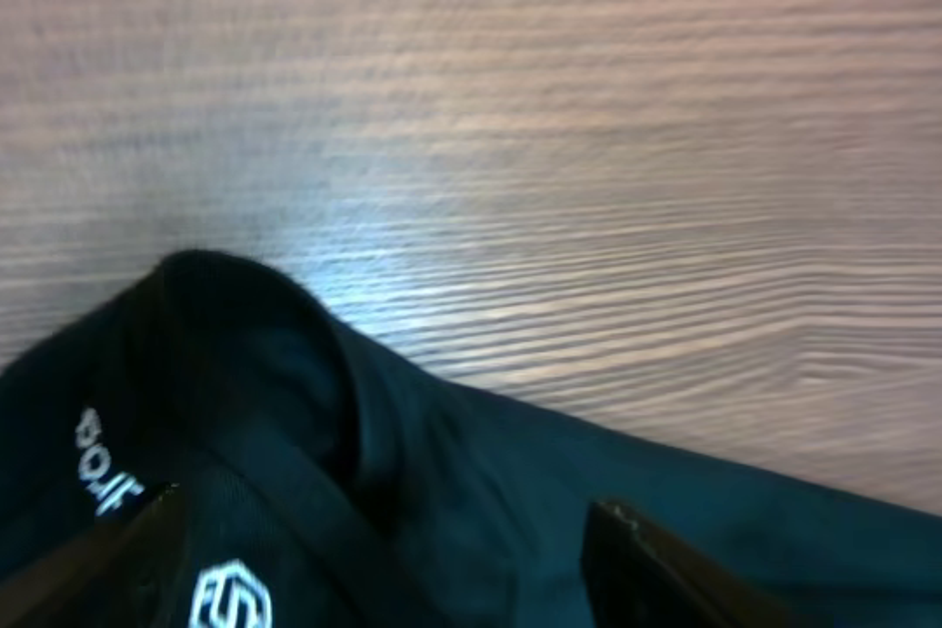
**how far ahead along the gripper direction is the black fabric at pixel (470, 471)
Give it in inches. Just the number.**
2.7

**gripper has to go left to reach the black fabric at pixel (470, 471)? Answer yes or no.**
no

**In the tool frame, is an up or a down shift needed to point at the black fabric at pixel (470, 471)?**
down

